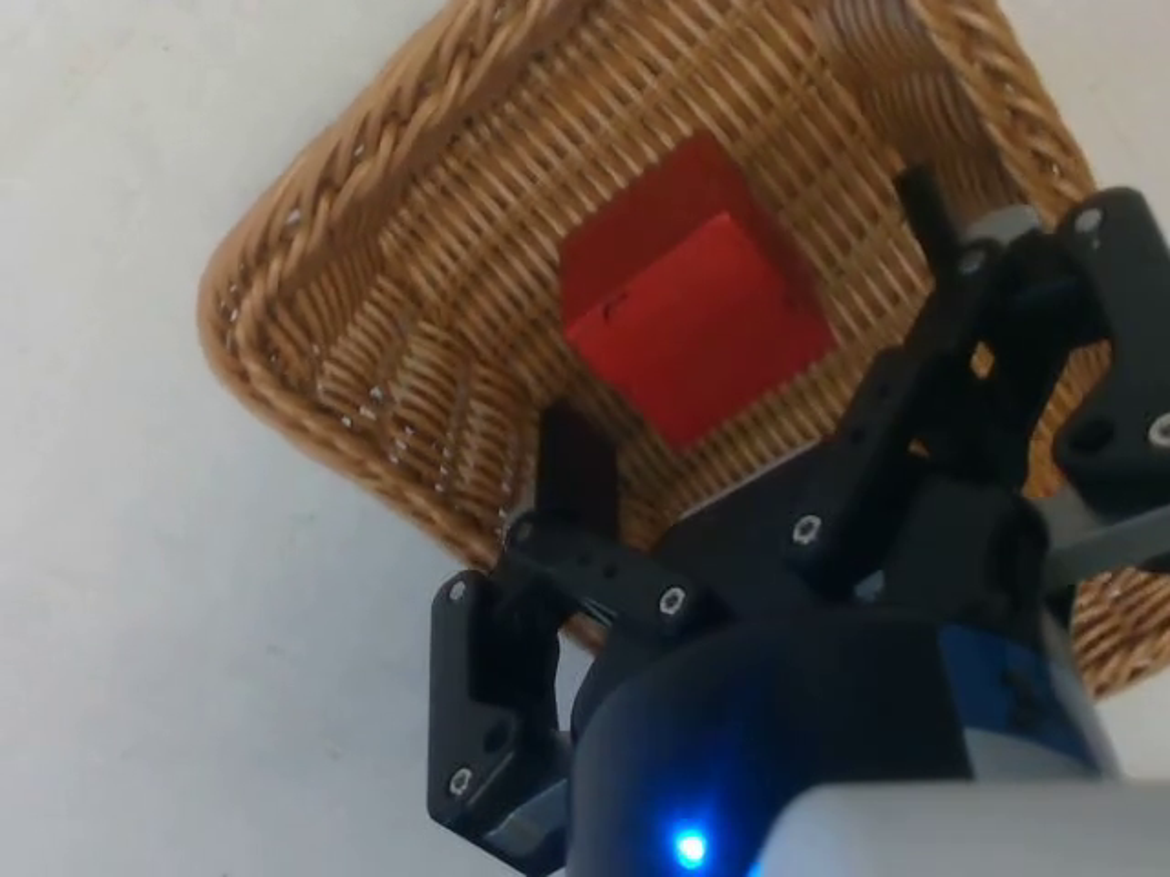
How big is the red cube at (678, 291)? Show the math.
Actual size ≈ 6.7 cm
Endpoints: (614, 200), (755, 400)
Size in the image = √((755 - 614)² + (400 - 200)²) = 245 px
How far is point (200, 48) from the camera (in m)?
0.290
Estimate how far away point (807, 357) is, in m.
0.272
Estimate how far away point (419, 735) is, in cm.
47.5
